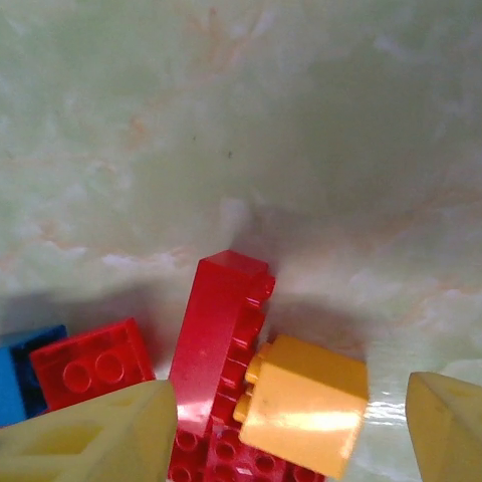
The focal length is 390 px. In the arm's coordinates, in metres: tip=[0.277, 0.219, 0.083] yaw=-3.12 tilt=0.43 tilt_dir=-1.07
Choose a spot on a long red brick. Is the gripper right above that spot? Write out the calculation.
Long red brick: pixel (222, 332)
Spot straight below the gripper: (324, 320)
Gap right in the picture ≈ -0.032 m
Gap up in the picture ≈ 0.003 m
Picture right, in the arm's axes = (cos(yaw), sin(yaw)) = (cos(-3.12), sin(-3.12)) = (-1.000, -0.022)
Picture up, in the arm's axes = (-sin(yaw), cos(yaw)) = (0.022, -1.000)
Move = gap right × picture right + gap up × picture up = -0.032 × (-1.000, -0.022) + 0.003 × (0.022, -1.000) = (0.032, -0.002) m
Target = tip + move = (0.277, 0.219) + (0.032, -0.002) = (0.309, 0.217) m
Distance to move = √(0.032² + (-0.002)²) = 0.032 m
Lined up (within 0.02 m)? 0.032 ≥ 0.02, so no
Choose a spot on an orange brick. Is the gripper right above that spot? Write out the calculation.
Orange brick: pixel (302, 407)
Spot straight below the gripper: (324, 320)
Gap right in the picture ≈ -0.004 m
Gap up in the picture ≈ -0.023 m
Picture right, in the arm's axes = (cos(yaw), sin(yaw)) = (cos(-3.12), sin(-3.12)) = (-1.000, -0.022)
Picture up, in the arm's axes = (-sin(yaw), cos(yaw)) = (0.022, -1.000)
Move = gap right × picture right + gap up × picture up = -0.004 × (-1.000, -0.022) + (-0.023) × (0.022, -1.000) = (0.003, 0.023) m
Target = tip + move = (0.277, 0.219) + (0.003, 0.023) = (0.280, 0.242) m
Distance to move = √(0.003² + 0.023²) = 0.023 m
Lined up (within 0.02 m)? 0.023 ≥ 0.02, so no
